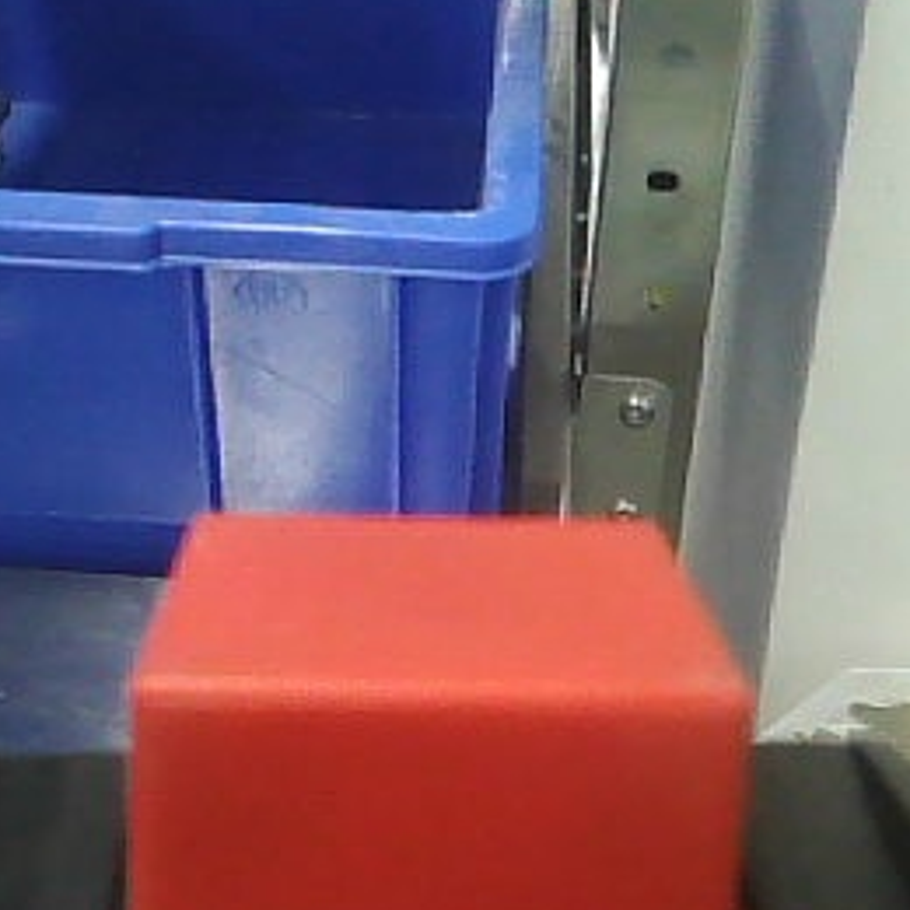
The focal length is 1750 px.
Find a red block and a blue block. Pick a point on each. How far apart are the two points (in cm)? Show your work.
Red block: pixel (439, 750), depth ≈ 8.7 cm
Blue block: pixel (229, 281), depth ≈ 54.9 cm
Offset across the image ≈ 7.9 cm
Depth offset = 54.9 - 8.7 = 46.2 cm
Distance = sqrt(offset across the image^2 + depth offset^2) = sqrt(7.9^2 + 46.2^2) = 46.9 cm
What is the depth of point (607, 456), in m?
0.705
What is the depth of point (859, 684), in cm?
85.5
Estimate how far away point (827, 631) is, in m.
0.845
